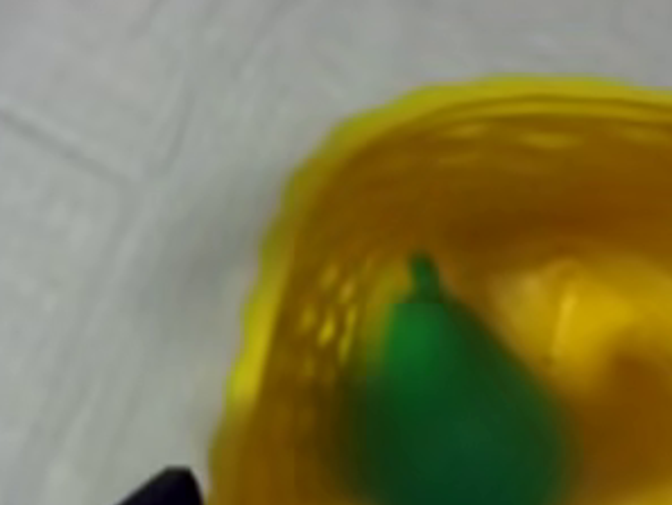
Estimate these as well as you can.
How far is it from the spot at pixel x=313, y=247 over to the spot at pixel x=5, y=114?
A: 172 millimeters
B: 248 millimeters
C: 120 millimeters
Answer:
A
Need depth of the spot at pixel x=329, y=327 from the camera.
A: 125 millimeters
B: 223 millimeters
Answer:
B
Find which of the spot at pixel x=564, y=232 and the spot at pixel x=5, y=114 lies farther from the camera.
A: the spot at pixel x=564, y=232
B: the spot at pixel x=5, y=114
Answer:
B
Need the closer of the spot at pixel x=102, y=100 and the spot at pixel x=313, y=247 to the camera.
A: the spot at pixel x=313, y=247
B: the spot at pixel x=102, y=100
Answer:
A
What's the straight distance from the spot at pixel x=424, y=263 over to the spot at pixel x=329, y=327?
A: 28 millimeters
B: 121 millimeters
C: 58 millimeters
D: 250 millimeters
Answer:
C
